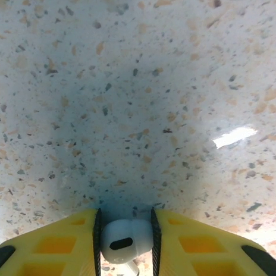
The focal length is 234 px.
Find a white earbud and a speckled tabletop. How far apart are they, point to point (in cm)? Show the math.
White earbud: pixel (123, 241), depth ≈ 8.3 cm
Speckled tabletop: pixel (123, 80), depth ≈ 7.5 cm
Difference in the image plane ≈ 5.6 cm
Depth difference = 8.3 - 7.5 = 0.8 cm
Distance = sqrt(difference in the image plane^2 + depth difference^2) = sqrt(5.6^2 + 0.8^2) = 5.7 cm
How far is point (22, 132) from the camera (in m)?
0.085
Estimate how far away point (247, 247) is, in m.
0.061
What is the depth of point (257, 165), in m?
0.081
